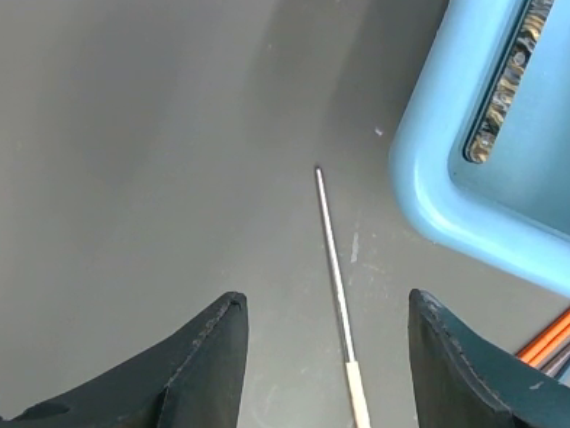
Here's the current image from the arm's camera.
Question for the scene: gripper goes 0.1m ahead in its facing direction — is the beige handle at column 358, row 398 still beyond it? Answer yes or no.
no
In order to align with the beige handle at column 358, row 398, should the arm translate left or right?
right
